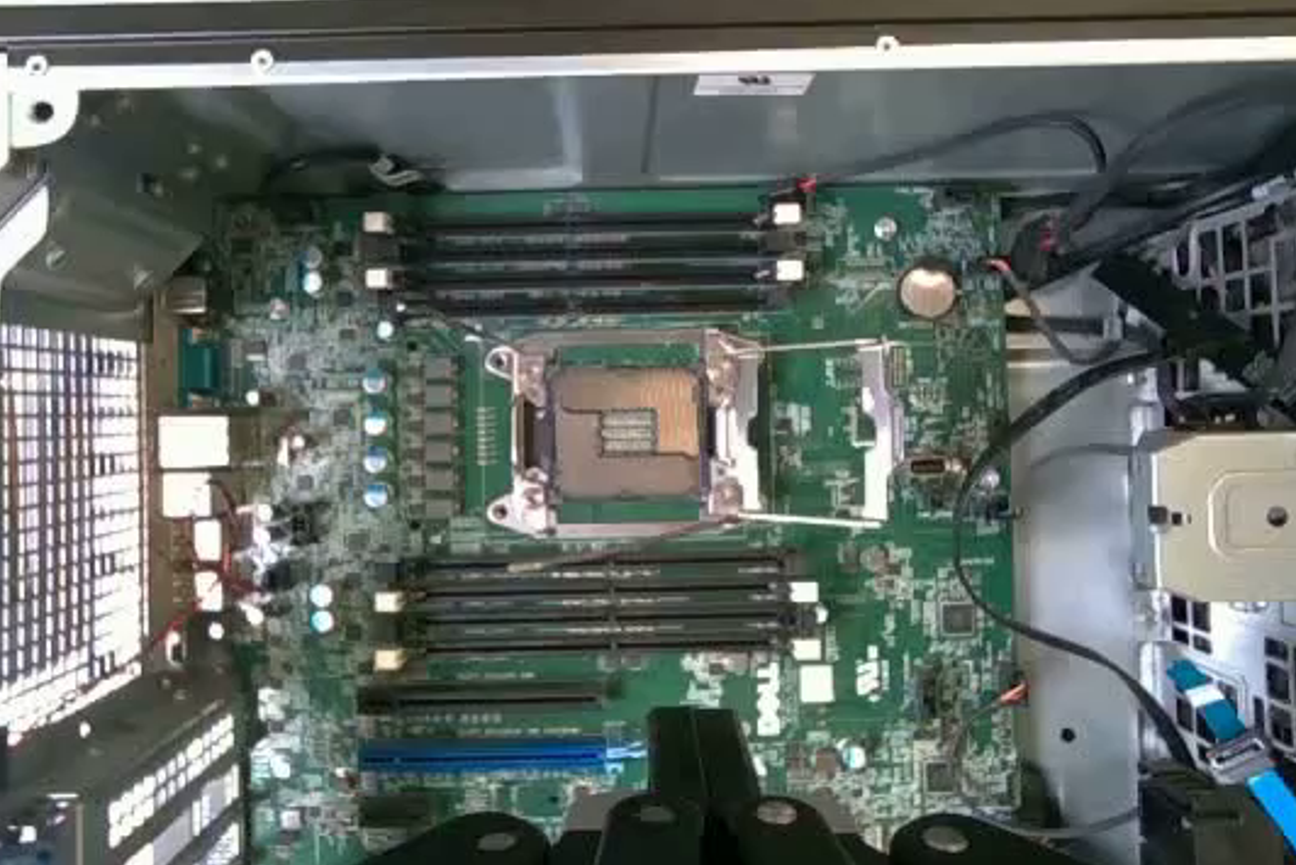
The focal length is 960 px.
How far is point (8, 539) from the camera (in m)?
0.246
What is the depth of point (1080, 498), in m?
0.368
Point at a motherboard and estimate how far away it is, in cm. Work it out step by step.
Location: (585, 459)
Endpoints: (226, 553), (950, 499)
Apparent size = sqrt((950 - 226)**2 + (553 - 499)**2) = 726 px
True size ~ 26.8 cm
Distance = focal length * true size / apparent size = 960 * 26.8 / 726 = 35.4 cm
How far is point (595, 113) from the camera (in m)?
0.274
